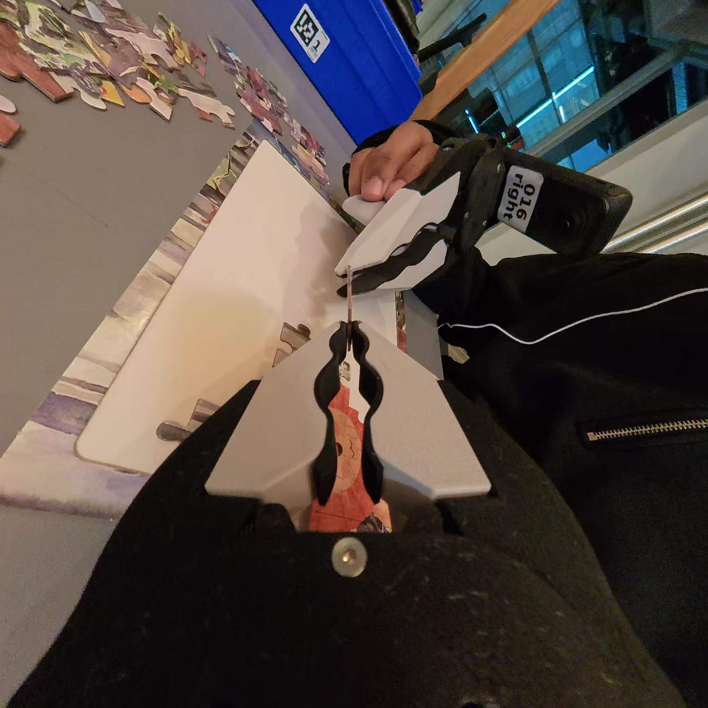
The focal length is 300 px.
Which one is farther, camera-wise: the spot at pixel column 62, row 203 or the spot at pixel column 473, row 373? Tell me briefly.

The spot at pixel column 473, row 373 is further away.

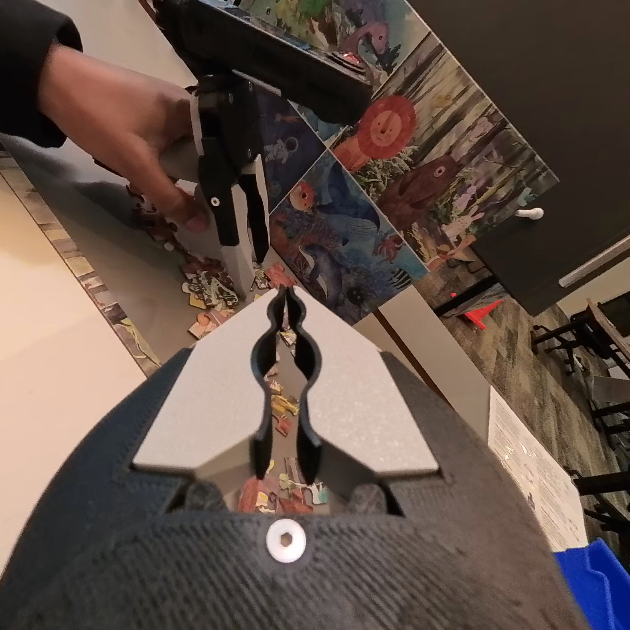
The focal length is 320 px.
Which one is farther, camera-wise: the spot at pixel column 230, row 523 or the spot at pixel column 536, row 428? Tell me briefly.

The spot at pixel column 536, row 428 is further away.

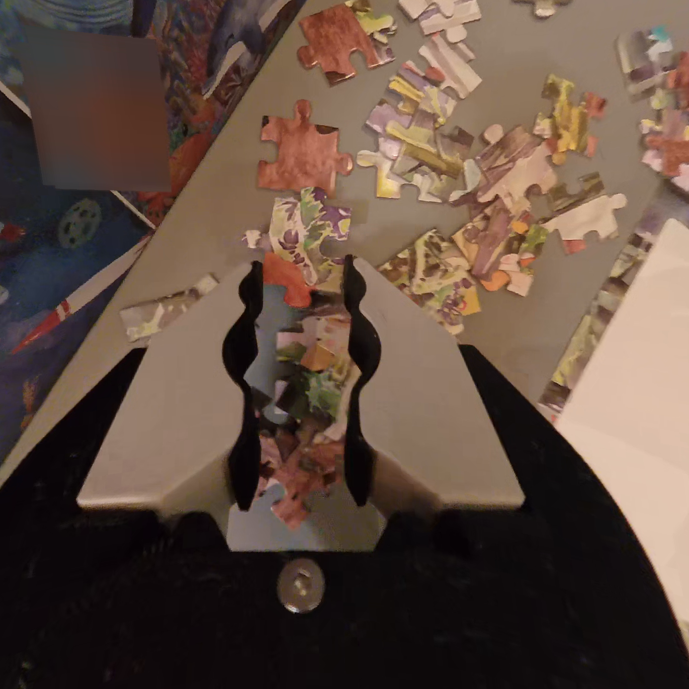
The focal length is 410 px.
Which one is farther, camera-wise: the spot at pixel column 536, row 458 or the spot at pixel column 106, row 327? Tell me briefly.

The spot at pixel column 106, row 327 is further away.

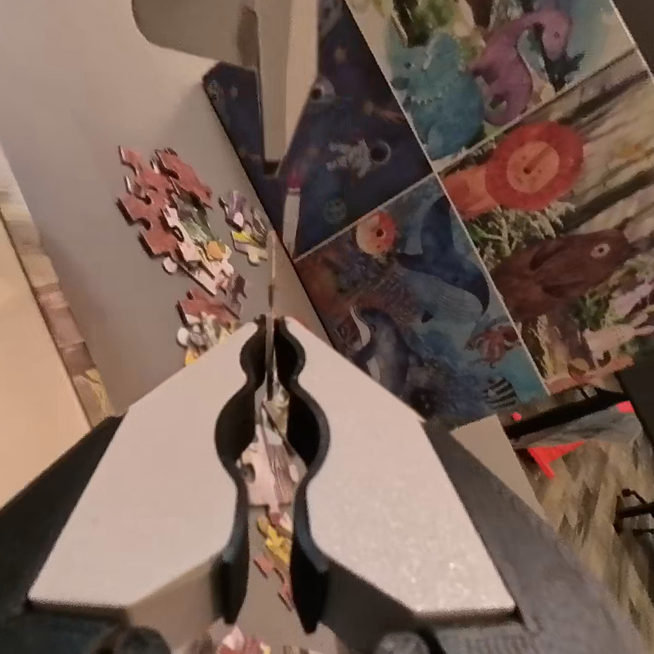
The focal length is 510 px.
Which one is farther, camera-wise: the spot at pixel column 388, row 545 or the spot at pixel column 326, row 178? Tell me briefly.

The spot at pixel column 326, row 178 is further away.

